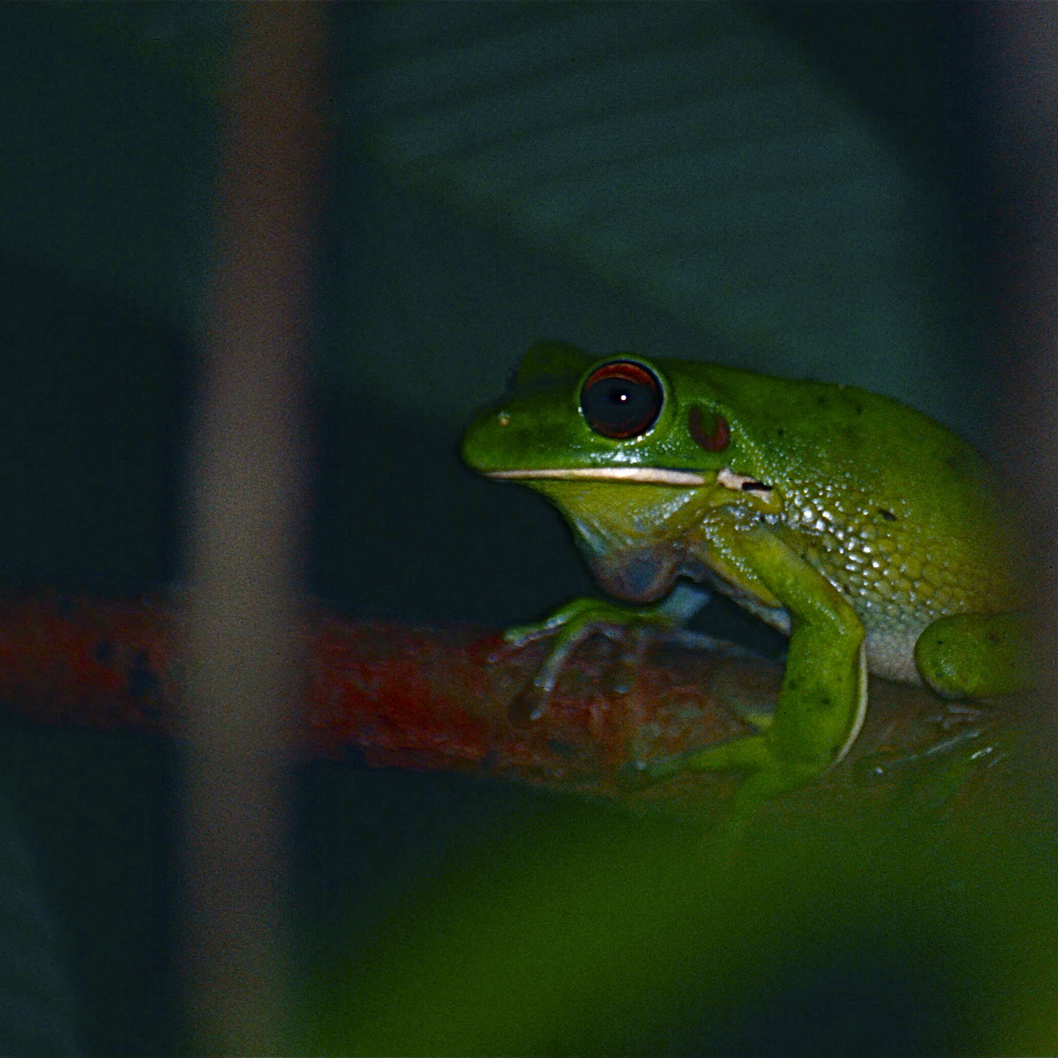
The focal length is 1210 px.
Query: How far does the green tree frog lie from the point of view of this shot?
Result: Around 14.6 centimeters.
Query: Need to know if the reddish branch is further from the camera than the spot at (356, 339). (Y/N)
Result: N.
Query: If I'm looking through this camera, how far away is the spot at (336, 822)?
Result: Around 18.5 centimeters.
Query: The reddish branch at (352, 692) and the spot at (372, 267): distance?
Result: Around 8.5 centimeters.
